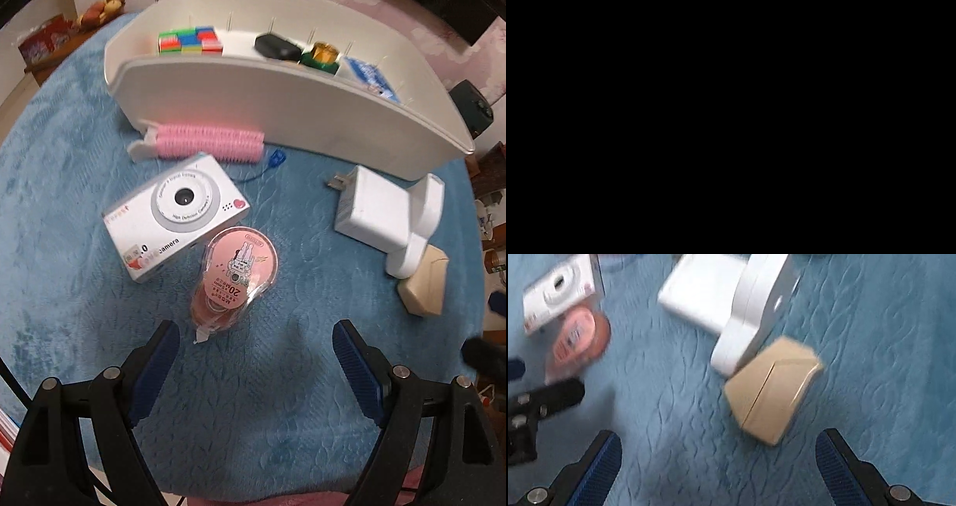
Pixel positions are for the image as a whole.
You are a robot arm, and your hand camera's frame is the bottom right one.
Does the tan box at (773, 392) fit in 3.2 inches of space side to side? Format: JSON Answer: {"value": true}
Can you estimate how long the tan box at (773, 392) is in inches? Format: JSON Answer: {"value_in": 2.4}
